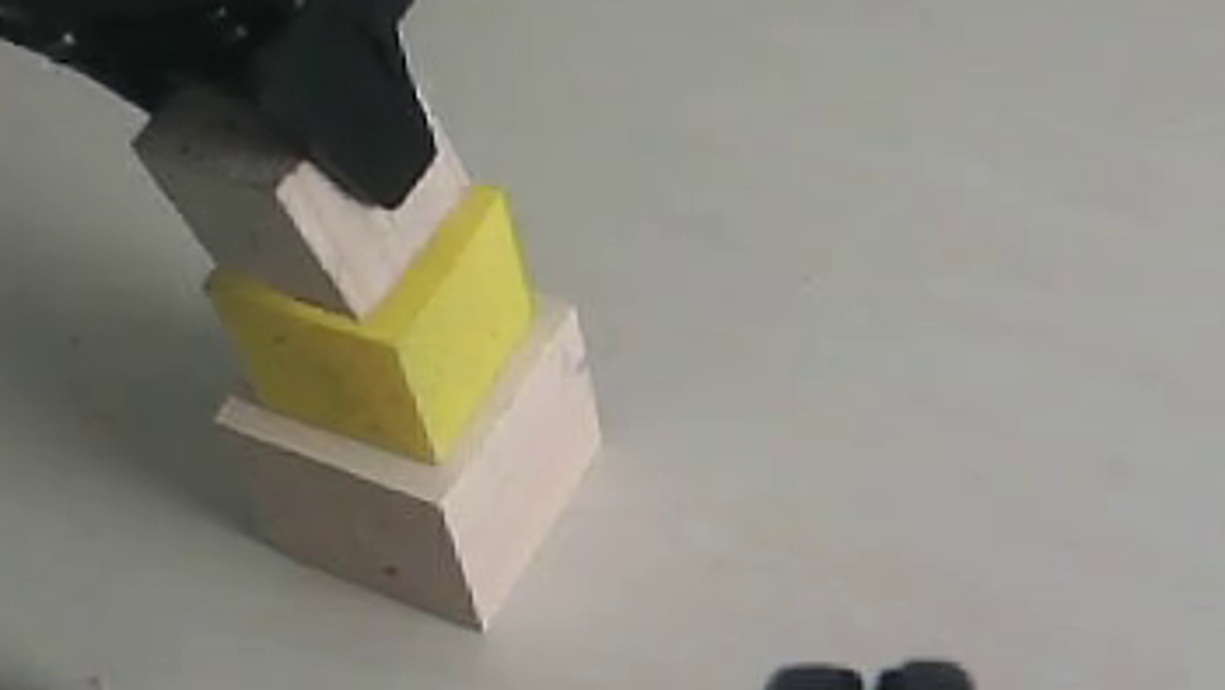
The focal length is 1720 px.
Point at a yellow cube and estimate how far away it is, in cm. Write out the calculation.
Position in the image: (400, 380)
Edge pixels: (258, 388), (535, 301)
Apparent span = sqrt((535 - 258)^2 + (388 - 301)^2) = 290 px
Actual span: about 8.3 cm
Depth = focal length * actual span / apparent span = 1720 * 8.3 / 290 = 49.2 cm
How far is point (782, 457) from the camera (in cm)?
60.4
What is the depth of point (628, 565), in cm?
57.6
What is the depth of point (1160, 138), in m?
0.697
